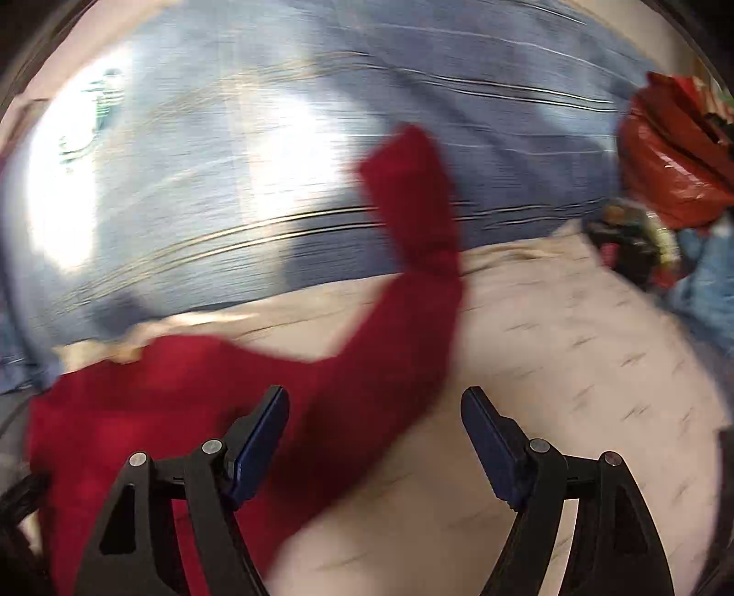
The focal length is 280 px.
**quick q: the sleeve seen at column 412, row 220 under 20 inches from the cam?
Options: No | Yes**
Yes

**Tell me the distance from the camera to pixel column 448, row 104.
Options: 7.9 inches | 14.3 inches**
7.9 inches

**pixel column 564, row 368 vs pixel column 416, row 258, which is further away
Options: pixel column 564, row 368 | pixel column 416, row 258**
pixel column 416, row 258

**At what distance from the camera does pixel column 233, row 157 appear?
Options: 1.8 inches | 0.8 inches | 8.0 inches | 3.8 inches**
8.0 inches

